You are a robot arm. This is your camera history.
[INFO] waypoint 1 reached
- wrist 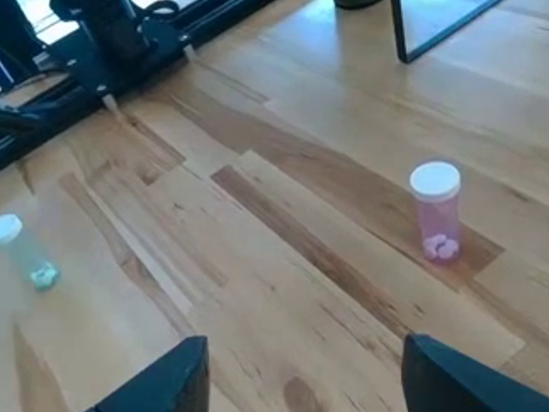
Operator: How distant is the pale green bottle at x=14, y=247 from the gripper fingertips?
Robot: About 0.352 m
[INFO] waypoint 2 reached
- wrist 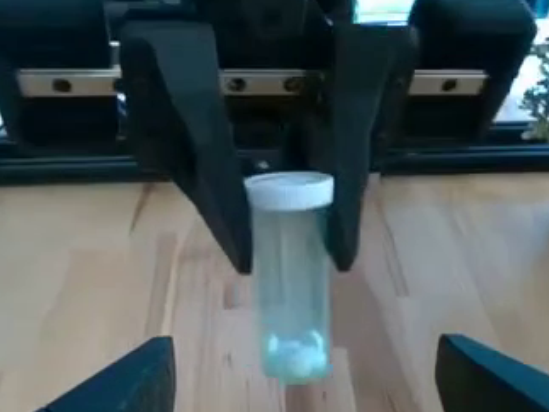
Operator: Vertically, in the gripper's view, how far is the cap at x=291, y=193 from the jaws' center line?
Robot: 0.019 m up
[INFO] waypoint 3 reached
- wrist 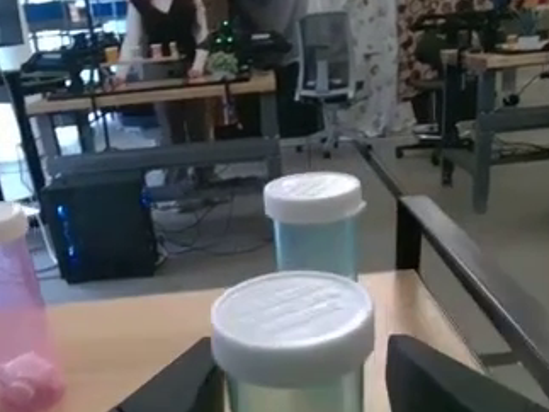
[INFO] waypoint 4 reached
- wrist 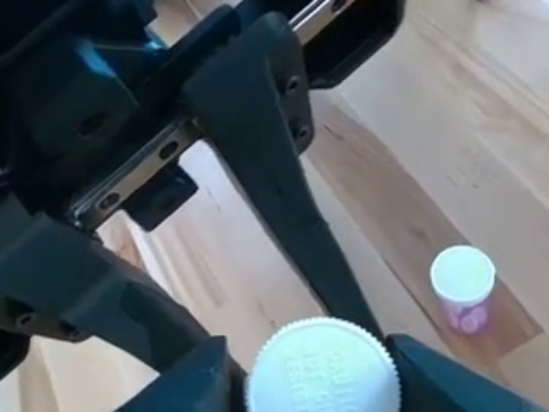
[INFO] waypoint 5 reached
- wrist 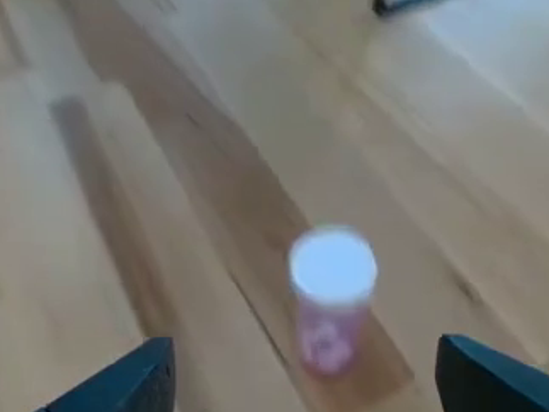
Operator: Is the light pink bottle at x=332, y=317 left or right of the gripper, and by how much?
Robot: 0.011 m to the right
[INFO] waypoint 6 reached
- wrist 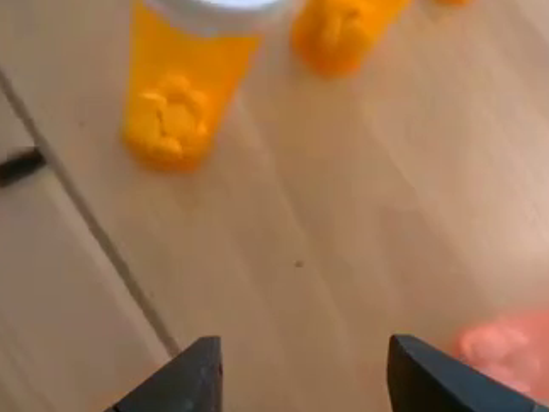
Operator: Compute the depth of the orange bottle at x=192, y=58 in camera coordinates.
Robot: About 0.099 m
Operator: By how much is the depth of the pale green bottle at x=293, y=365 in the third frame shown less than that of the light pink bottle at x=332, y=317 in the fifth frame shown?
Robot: 0.086 m
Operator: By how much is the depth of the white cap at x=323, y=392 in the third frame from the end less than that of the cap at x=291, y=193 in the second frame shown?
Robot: 0.062 m
